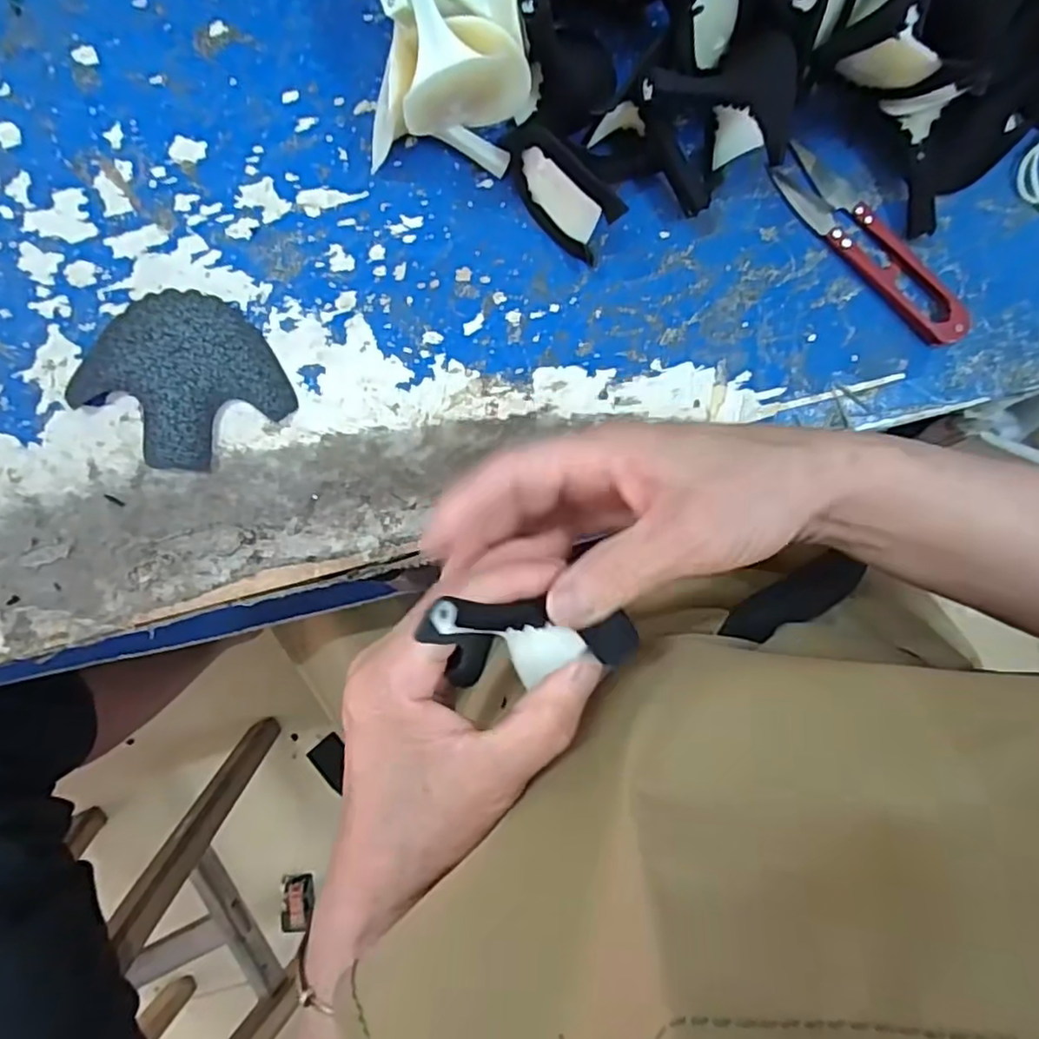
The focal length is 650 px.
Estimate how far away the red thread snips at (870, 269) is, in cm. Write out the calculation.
Edge pixels: (788, 148), (965, 336)
Physical size ≈ 12.0 cm
Size in pixels = sqrt((965 - 788)^2 + (336 - 148)^2) = 258 px
Distance from the camera = focal length * physical size / size in pixels = 650 * 12.0 / 258 = 30.2 cm
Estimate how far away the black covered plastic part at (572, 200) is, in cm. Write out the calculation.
Edge pixels: (504, 135), (596, 228)
Physical size ≈ 5.6 cm
Size in pixels = sqrt((596 - 504)^2 + (228 - 135)^2) = 131 px
Distance from the camera = focal length * physical size / size in pixels = 650 * 5.6 / 131 = 27.8 cm
